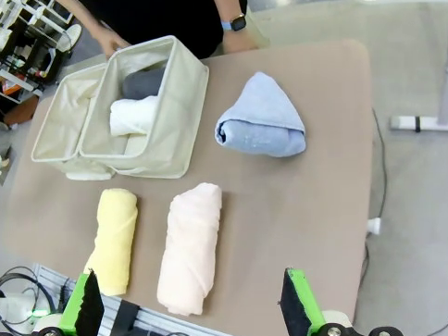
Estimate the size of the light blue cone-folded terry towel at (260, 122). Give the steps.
True size ≈ 14.1 cm
Endpoints: (235, 103), (300, 152)
Size in the image = √((300 − 235)² + (152 − 103)²) = 81 px
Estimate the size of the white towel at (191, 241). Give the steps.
True size ≈ 23.6 cm
Endpoints: (181, 314), (200, 184)
Size in the image = √((200 − 181)² + (314 − 184)²) = 131 px
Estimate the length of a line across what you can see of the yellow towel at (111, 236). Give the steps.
True size ≈ 23.0 cm
Endpoints: (104, 293), (117, 189)
Size in the image = √((117 − 104)² + (293 − 189)²) = 105 px
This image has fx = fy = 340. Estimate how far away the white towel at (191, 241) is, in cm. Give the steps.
Distance = focal length × true size / size in the image = 340 × 23.6 / 131 = 61.3 cm
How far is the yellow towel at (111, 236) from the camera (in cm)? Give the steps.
Distance = focal length × true size / size in the image = 340 × 23.0 / 105 = 74.5 cm
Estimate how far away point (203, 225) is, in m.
0.588
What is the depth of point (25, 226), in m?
1.029
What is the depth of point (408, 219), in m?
1.196
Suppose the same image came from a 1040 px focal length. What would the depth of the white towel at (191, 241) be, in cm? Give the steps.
Distance = focal length × true size / size in the image = 1040 × 23.6 / 131 = 187.4 cm
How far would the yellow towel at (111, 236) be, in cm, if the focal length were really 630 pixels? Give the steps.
Distance = focal length × true size / size in the image = 630 × 23.0 / 105 = 138.0 cm
